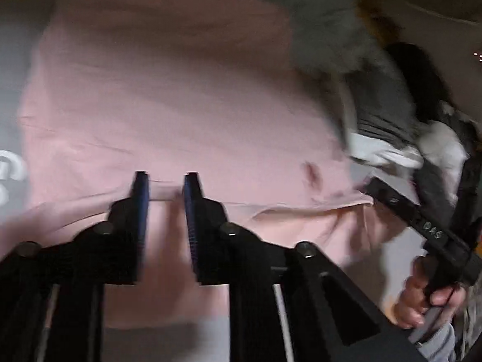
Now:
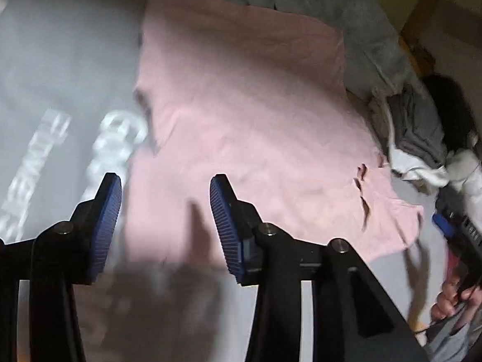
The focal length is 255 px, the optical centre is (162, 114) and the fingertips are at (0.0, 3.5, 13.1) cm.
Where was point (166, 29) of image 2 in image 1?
[63, 38]
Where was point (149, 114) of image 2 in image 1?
[26, 148]
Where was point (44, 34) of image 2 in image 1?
out of view
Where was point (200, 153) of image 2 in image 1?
[75, 188]
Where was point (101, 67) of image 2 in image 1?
out of view
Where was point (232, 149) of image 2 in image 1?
[120, 175]
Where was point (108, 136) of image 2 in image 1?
out of view
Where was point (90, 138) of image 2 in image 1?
out of view
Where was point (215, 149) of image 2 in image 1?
[95, 180]
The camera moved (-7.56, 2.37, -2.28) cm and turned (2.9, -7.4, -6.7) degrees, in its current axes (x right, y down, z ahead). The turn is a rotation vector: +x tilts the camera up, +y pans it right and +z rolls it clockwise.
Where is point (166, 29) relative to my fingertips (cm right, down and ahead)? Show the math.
Same point in image 1: (63, 38)
Lens distortion: too large to triangulate
Depth ≈ 33.4 cm
Right of the camera ≈ 0.5 cm
Down from the camera ≈ -11.6 cm
From the fingertips = (right, down, depth) - fingertips = (0.5, -11.6, 33.4) - (0.0, 3.5, 13.1) = (0.5, -15.1, 20.3) cm
Between the fingers? no
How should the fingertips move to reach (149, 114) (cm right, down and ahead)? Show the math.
Same point in image 1: (26, 148)
Lens distortion: too large to triangulate
Depth ≈ 21.5 cm
Right of the camera = (x - centre x) · depth / focal length = (149 - 162) · 21.5 / 255 = -1.1 cm
Down from the camera = (y - centre y) · depth / focal length = (114 - 114) · 21.5 / 255 = 0.0 cm
From the fingertips = (right, down, depth) - fingertips = (-1.1, 0.0, 21.5) - (0.0, 3.5, 13.1) = (-1.1, -3.5, 8.4) cm
Between the fingers? no
